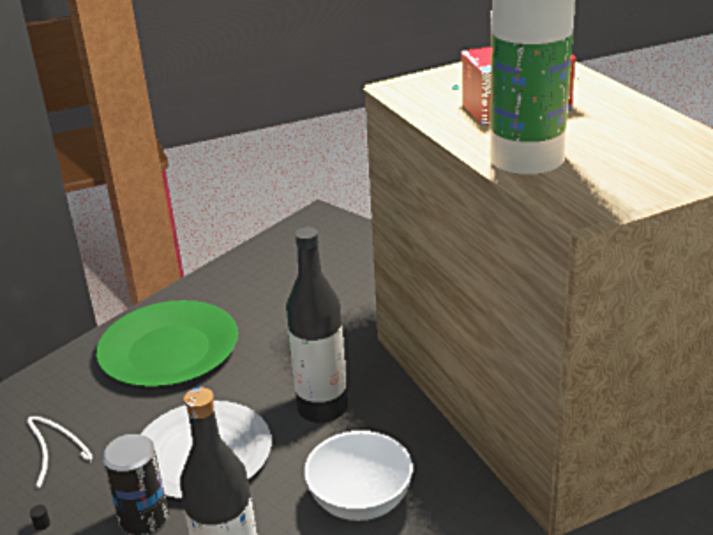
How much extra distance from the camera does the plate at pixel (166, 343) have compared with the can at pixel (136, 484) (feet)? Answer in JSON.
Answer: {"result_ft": 1.3}
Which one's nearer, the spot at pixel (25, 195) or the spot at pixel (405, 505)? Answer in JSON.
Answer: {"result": "spot at pixel (405, 505)"}
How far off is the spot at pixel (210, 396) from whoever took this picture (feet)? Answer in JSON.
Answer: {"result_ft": 3.4}
